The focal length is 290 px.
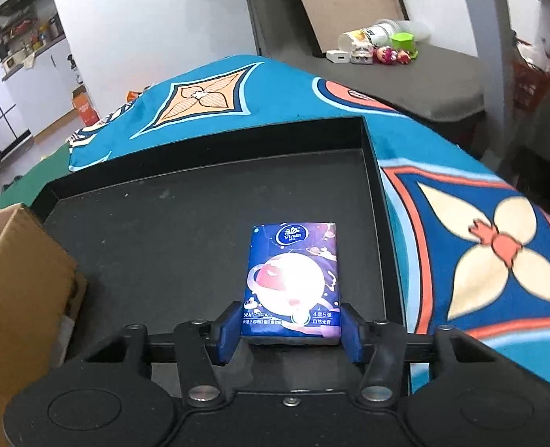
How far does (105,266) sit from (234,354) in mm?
145

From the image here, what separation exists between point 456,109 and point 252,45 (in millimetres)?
1380

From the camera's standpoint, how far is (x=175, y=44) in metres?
1.191

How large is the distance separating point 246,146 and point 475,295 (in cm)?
21.4

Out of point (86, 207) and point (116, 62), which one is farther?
point (116, 62)

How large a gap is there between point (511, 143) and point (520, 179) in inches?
2.89

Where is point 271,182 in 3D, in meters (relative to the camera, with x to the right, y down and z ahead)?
(-0.003, -0.033, 0.238)

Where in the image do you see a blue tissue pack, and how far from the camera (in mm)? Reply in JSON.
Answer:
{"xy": [291, 280], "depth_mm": 134}

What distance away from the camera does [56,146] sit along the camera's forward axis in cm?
166.5

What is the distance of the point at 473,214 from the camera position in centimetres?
17.9

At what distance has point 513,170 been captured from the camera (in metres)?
0.443

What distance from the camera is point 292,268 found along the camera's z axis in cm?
13.7

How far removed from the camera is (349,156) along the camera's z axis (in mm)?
238

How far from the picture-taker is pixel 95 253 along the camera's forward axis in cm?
23.5

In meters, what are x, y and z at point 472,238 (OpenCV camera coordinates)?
(0.134, 0.009, 0.168)

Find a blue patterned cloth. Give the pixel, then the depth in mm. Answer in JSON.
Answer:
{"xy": [492, 246], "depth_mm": 161}

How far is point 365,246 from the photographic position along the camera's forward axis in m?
0.182

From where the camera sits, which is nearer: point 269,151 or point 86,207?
point 269,151

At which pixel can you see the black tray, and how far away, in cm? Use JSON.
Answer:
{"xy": [187, 230], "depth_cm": 22.6}

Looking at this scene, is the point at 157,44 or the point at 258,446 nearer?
the point at 258,446
